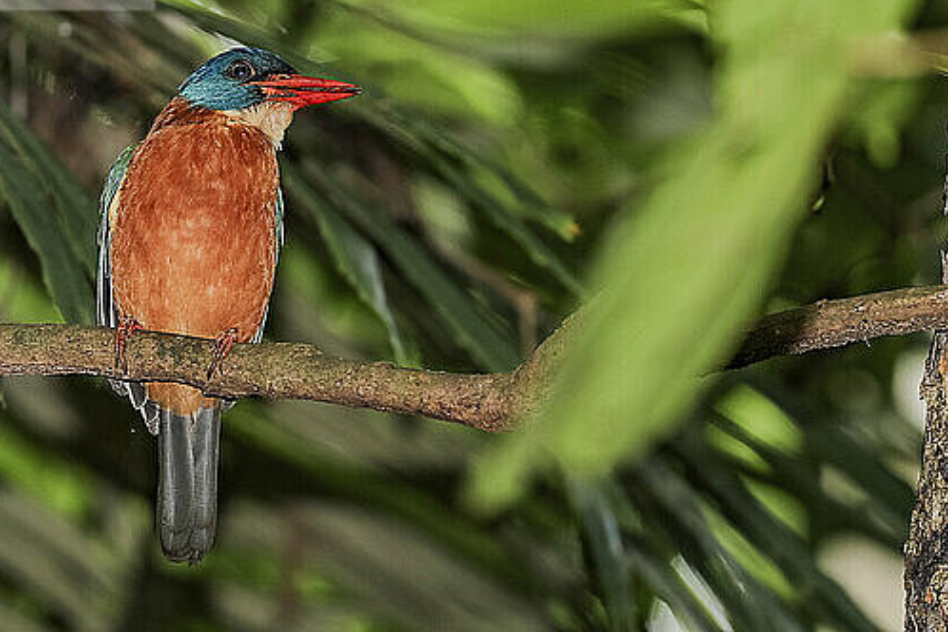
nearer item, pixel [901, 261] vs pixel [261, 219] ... Pixel [261, 219].
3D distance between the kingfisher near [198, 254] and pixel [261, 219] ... 30 millimetres.
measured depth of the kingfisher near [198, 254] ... 729 millimetres.
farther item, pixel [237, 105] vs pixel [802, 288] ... Pixel [802, 288].
